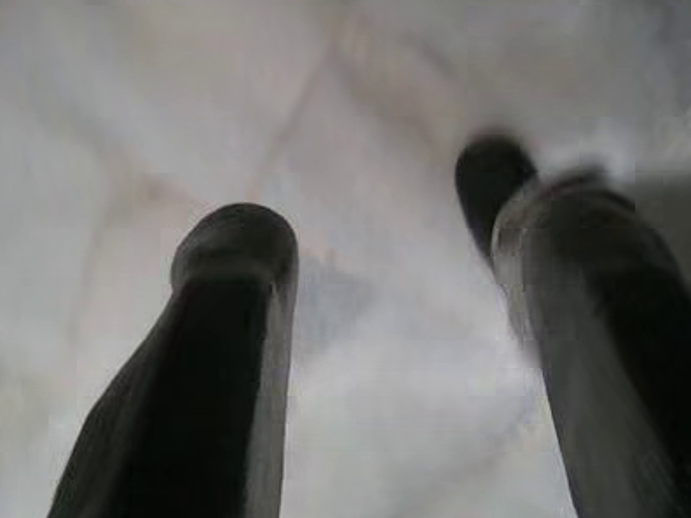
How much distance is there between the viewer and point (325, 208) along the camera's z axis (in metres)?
0.607

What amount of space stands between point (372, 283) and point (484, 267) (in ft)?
0.318

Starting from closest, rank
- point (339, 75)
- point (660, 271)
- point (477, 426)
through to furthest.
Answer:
1. point (660, 271)
2. point (339, 75)
3. point (477, 426)

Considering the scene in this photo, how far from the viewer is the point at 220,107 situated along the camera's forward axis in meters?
0.589

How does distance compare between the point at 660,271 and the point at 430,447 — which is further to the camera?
the point at 430,447

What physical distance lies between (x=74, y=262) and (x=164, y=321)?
2.025 ft

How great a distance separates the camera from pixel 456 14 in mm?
545

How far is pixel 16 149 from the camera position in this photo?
2.036ft

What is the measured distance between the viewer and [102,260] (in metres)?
0.646

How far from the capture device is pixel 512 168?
0.564 m

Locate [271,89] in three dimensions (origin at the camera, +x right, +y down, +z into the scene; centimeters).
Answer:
(-6.1, -14.0, 58.0)

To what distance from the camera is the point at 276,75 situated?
57.6 centimetres

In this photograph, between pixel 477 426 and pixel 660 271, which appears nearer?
pixel 660 271

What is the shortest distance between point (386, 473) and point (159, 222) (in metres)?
0.310

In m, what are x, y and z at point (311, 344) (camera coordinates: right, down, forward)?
(-0.031, 0.076, 0.648)

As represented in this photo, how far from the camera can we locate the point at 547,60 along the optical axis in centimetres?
54.9

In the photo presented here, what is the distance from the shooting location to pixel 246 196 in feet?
2.000

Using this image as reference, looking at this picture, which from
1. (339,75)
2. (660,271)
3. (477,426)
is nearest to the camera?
(660,271)

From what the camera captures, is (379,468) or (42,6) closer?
(42,6)

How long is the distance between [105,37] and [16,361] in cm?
32.1

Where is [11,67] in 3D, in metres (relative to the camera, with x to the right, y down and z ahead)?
(-0.285, -0.164, 0.598)

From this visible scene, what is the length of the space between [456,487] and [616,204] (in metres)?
0.624

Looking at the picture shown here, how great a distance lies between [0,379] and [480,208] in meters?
0.482
